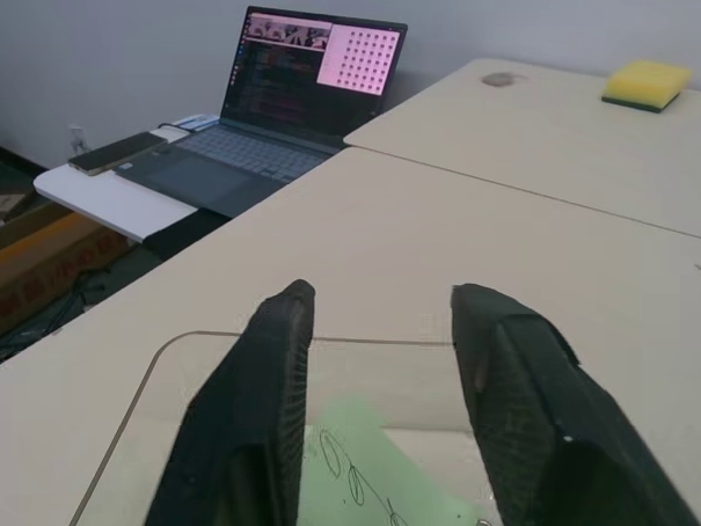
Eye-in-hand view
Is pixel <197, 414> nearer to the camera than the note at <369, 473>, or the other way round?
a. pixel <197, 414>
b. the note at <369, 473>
a. pixel <197, 414>
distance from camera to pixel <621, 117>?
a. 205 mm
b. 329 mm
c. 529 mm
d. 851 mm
c. 529 mm
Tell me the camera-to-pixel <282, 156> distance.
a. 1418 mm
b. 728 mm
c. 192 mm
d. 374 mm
b. 728 mm
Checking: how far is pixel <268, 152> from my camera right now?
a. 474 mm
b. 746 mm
b. 746 mm
